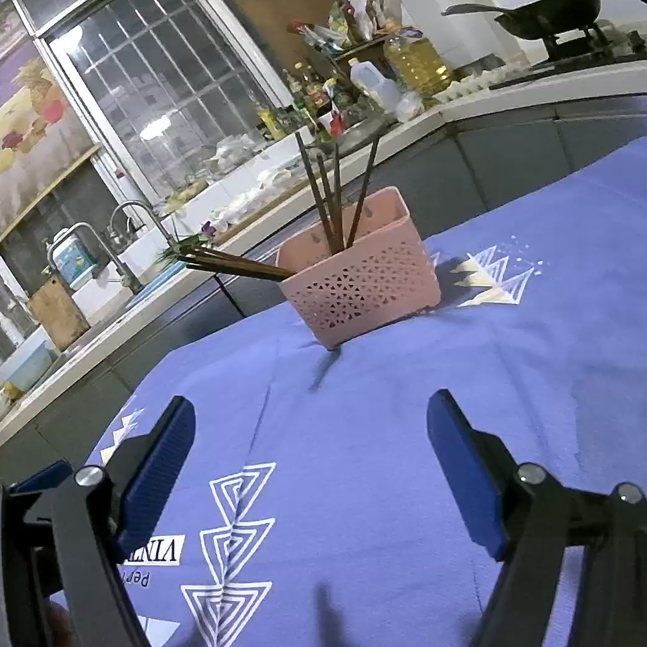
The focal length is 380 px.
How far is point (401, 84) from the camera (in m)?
1.10
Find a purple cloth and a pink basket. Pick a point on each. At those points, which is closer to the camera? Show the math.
Purple cloth: pixel (326, 555), depth ≈ 23.3 cm
Pink basket: pixel (381, 280), depth ≈ 40.1 cm
Compare the depths: 23.3 < 40.1
Closer: purple cloth
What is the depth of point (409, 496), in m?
0.24
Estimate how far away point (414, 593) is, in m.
0.18
